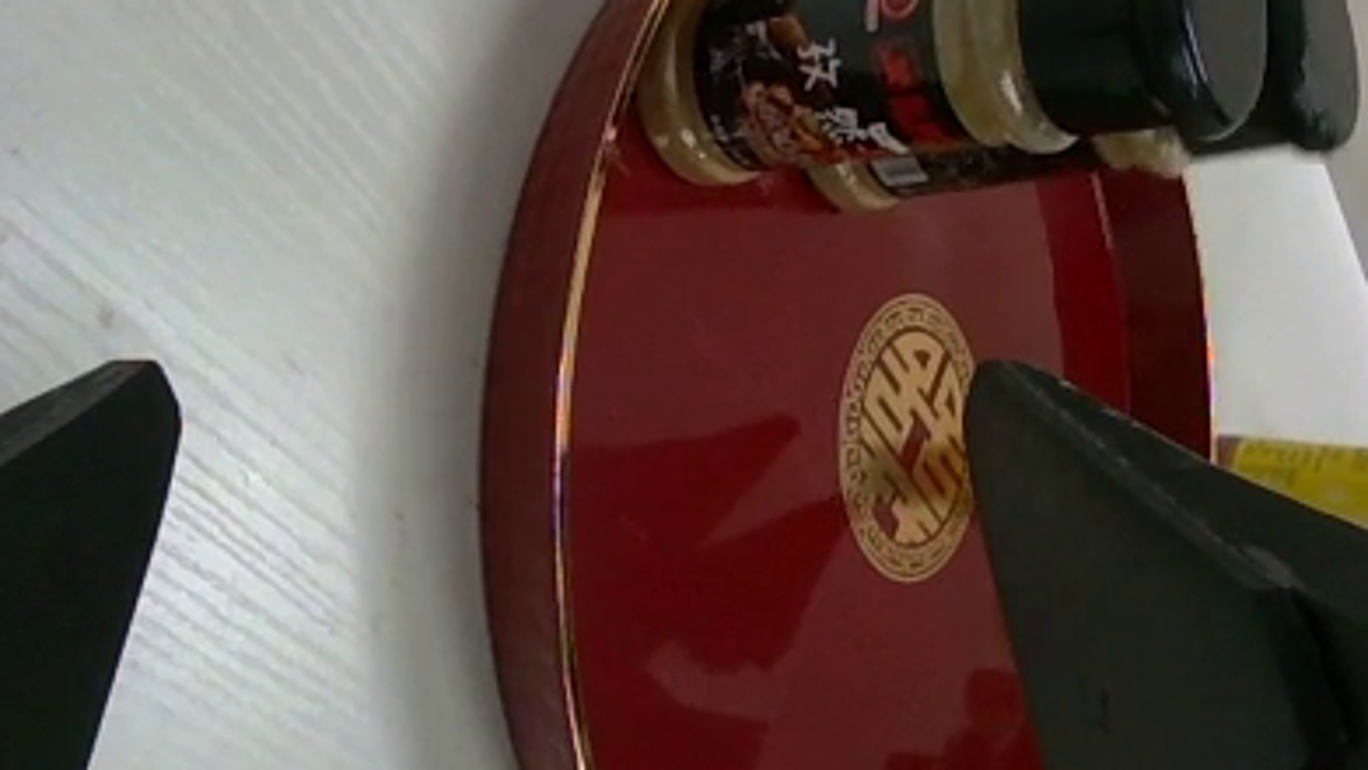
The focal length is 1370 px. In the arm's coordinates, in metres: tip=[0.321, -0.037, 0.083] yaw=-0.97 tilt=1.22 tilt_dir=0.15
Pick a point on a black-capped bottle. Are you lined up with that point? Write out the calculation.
Black-capped bottle: pixel (1033, 29)
Spot straight below the gripper: (198, 397)
Offset right in the picture ≈ 0.087 m
Offset up in the picture ≈ 0.056 m
Picture right, in the arm's axes = (cos(yaw), sin(yaw)) = (cos(-0.97), sin(-0.97)) = (0.565, -0.825)
Picture up, in the arm's axes = (-sin(yaw), cos(yaw)) = (0.825, 0.565)
Move = offset right · picture right + offset up · picture up = 0.087 · (0.565, -0.825) + 0.056 · (0.825, 0.565) = (0.095, -0.040) m
Target = tip + move = (0.321, -0.037) + (0.095, -0.040) = (0.416, -0.077) m
Distance to move = √(0.095² + (-0.040)²) = 0.103 m
Lined up (within 0.02 m)? 0.103 ≥ 0.02, so no
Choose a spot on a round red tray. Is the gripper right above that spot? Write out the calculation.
Round red tray: pixel (760, 691)
Spot straight below the gripper: (198, 397)
Offset right in the picture ≈ 0.134 m
Offset up in the picture ≈ -0.061 m
Picture right, in the arm's axes = (cos(yaw), sin(yaw)) = (cos(-0.97), sin(-0.97)) = (0.565, -0.825)
Picture up, in the arm's axes = (-sin(yaw), cos(yaw)) = (0.825, 0.565)
Move = offset right · picture right + offset up · picture up = 0.134 · (0.565, -0.825) + (-0.061) · (0.825, 0.565) = (0.025, -0.145) m
Target = tip + move = (0.321, -0.037) + (0.025, -0.145) = (0.346, -0.182) m
Distance to move = √(0.025² + (-0.145)²) = 0.147 m
Lined up (within 0.02 m)? 0.147 ≥ 0.02, so no
